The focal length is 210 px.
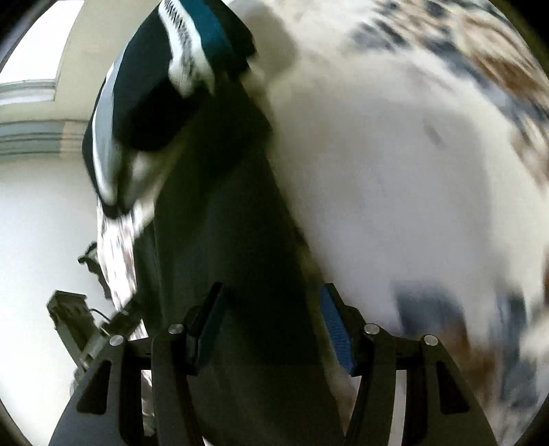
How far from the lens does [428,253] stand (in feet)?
0.296

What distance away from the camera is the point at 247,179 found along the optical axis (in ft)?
0.436

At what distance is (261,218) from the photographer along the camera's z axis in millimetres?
130

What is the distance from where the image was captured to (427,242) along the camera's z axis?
0.297ft

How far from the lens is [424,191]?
9.0 cm
